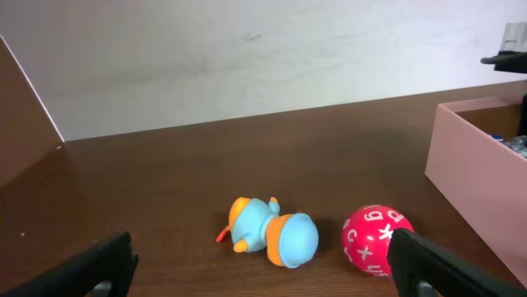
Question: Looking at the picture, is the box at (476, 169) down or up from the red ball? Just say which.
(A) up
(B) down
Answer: A

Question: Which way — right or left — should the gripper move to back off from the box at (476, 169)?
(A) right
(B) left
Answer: B

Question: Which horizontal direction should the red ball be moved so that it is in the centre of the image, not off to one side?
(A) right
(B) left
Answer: B

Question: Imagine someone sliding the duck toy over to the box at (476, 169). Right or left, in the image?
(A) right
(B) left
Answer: A

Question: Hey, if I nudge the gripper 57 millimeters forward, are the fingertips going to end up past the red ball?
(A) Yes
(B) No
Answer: B

